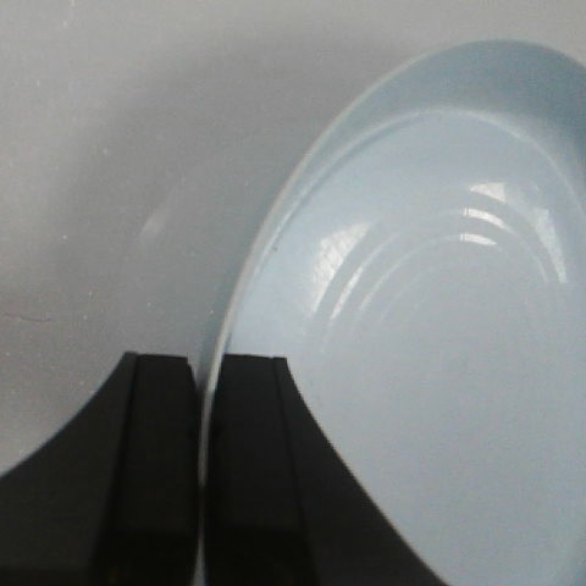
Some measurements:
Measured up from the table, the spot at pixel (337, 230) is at 2.3 centimetres.
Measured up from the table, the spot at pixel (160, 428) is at 6.7 centimetres.
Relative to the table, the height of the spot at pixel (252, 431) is 7.1 centimetres.
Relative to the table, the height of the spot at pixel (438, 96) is 2.9 centimetres.
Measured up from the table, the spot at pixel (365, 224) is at 2.2 centimetres.
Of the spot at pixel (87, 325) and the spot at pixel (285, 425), the spot at pixel (87, 325) is lower.
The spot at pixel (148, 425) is 6.5 centimetres above the table.
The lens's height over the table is 15.4 centimetres.
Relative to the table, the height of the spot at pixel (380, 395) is 1.8 centimetres.
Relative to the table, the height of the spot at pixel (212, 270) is 0.0 centimetres.
